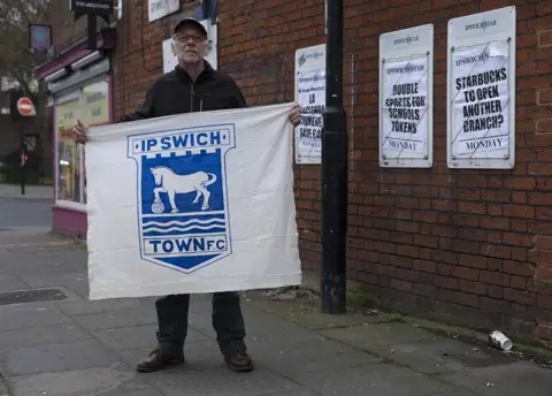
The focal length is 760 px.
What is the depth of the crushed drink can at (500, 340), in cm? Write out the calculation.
Edge pixels: (488, 334), (512, 347)
True size ≈ 18.9 cm
Size in pixels = √((512 - 488)² + (347 - 334)²) = 27 px
Distance from the camera = focal length × true size / size in pixels = 760 × 18.9 / 27 = 532.0 cm
